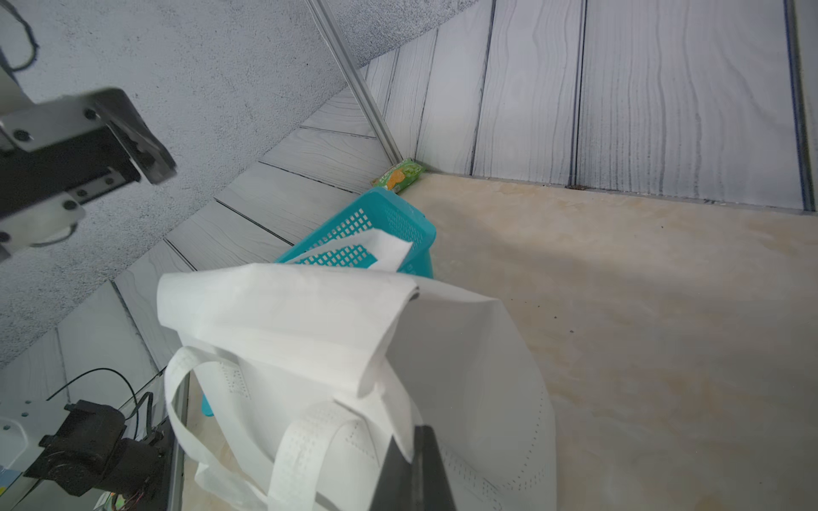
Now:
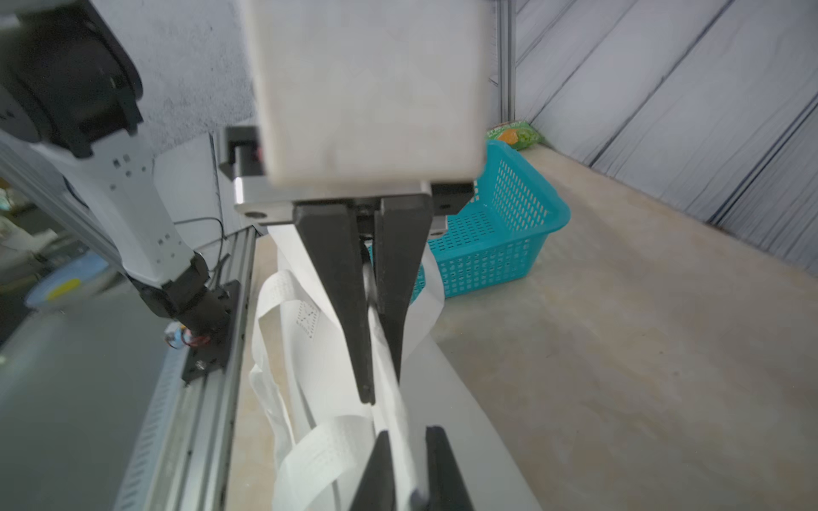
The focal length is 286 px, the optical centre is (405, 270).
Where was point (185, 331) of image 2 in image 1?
[117, 498]
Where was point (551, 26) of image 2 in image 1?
[393, 78]
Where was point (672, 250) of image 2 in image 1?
[545, 221]
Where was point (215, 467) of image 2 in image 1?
out of view
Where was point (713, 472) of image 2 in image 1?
[620, 419]
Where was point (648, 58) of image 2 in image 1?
[465, 78]
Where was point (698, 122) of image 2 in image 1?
[520, 112]
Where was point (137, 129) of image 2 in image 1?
moved
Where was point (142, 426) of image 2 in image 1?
out of view
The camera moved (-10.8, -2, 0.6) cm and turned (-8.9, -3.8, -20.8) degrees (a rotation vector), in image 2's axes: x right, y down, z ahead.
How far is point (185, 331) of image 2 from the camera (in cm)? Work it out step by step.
In image 1: (117, 498)
Lens distortion: small, but non-square pixels can throw off triangulation
Depth by eye: about 50.2 cm
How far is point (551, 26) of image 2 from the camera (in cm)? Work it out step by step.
In image 1: (393, 78)
Lens distortion: small, but non-square pixels can throw off triangulation
Depth by eye: about 53.6 cm
